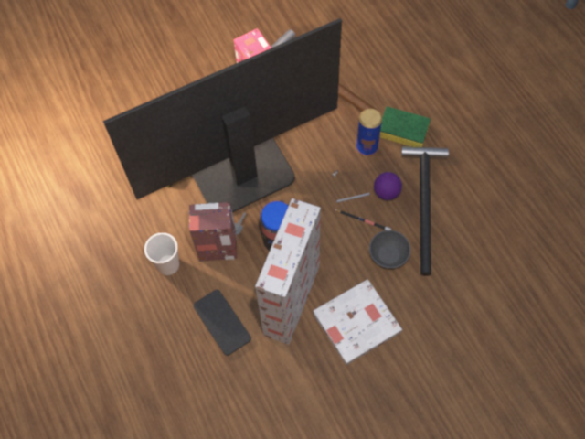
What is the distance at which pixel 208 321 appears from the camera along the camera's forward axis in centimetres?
178.6

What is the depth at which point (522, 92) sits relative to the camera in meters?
2.039

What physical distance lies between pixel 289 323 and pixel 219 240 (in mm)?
248

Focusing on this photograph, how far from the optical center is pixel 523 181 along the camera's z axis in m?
1.930

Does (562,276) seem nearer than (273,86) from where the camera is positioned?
No

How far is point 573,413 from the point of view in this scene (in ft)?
5.545

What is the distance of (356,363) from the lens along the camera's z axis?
5.729 feet

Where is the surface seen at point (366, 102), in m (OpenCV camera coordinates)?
(0.185, -0.290, 2.008)

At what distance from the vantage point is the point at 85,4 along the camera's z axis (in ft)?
7.192

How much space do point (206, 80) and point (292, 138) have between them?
1.516 feet

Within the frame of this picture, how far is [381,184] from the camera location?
186.6 centimetres

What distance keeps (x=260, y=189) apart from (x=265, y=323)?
0.372 metres

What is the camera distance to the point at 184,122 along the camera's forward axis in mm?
1649

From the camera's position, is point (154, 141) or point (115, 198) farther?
point (115, 198)

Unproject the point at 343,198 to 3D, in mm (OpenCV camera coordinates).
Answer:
(121, -49, 1919)

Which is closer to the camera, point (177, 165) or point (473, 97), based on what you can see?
point (177, 165)

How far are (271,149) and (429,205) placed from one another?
1.323 feet
